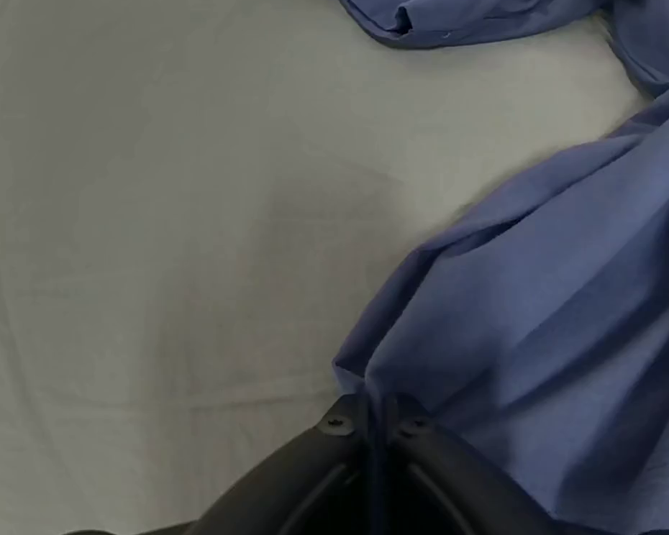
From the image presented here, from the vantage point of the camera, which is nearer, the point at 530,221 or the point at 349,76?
the point at 530,221

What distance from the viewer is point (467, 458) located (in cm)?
7.8

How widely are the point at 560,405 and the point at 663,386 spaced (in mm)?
44

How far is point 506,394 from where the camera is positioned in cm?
12.1

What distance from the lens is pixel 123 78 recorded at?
0.600ft

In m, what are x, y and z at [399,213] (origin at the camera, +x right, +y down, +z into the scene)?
(0.023, -0.018, 0.139)

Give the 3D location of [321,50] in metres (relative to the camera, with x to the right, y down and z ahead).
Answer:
(-0.008, -0.101, 0.173)

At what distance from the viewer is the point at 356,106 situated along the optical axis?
15.8 centimetres

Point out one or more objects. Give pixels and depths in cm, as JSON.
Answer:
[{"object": "shirt", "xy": [620, 304], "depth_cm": 12.5}]

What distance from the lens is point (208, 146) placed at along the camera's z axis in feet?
0.52

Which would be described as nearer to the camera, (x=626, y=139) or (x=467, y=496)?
(x=467, y=496)

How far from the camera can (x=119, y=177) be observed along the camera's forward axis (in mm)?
159

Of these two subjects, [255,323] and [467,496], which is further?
[255,323]

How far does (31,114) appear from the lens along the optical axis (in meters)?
0.18

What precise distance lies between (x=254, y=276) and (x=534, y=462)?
0.11m

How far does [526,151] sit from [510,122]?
0.050 feet

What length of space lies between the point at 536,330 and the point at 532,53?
0.440 ft

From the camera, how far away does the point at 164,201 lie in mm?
152
